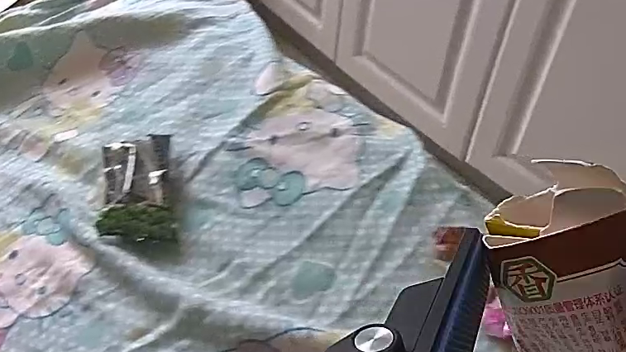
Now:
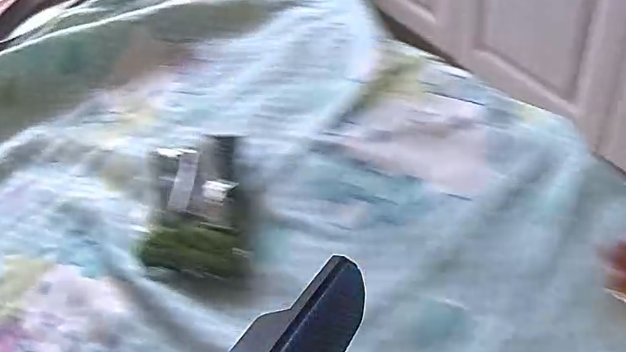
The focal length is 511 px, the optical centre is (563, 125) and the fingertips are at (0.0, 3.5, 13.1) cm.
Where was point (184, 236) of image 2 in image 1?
[131, 211]
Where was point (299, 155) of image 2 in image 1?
[214, 152]
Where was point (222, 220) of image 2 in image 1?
[158, 199]
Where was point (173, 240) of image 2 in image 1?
[121, 213]
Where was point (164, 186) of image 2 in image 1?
[110, 173]
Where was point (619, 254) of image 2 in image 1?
[443, 234]
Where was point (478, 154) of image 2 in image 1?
[347, 156]
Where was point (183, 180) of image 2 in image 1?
[126, 168]
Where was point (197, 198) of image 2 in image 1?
[138, 183]
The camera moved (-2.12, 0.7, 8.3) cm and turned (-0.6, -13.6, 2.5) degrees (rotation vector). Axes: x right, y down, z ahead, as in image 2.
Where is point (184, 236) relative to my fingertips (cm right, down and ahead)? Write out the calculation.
Same point in image 1: (131, 211)
Lens distortion: too large to triangulate
Estimated depth: about 16.0 cm
Right of the camera: about -15.3 cm
Down from the camera: about 4.5 cm
From the fingertips = (right, down, depth) - fingertips = (-15.3, 4.5, 16.0) - (0.0, 3.5, 13.1) = (-15.3, 1.0, 2.9) cm
Is that point where the fingertips would close? no
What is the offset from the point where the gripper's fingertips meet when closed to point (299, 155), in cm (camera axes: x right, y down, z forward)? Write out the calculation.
Same point in image 1: (214, 152)
Lens distortion: too large to triangulate
Estimated depth: about 22.0 cm
Right of the camera: about -12.6 cm
Down from the camera: about 1.5 cm
From the fingertips = (right, down, depth) - fingertips = (-12.6, 1.5, 22.0) - (0.0, 3.5, 13.1) = (-12.6, -2.0, 8.9) cm
Is that point where the fingertips would close? no
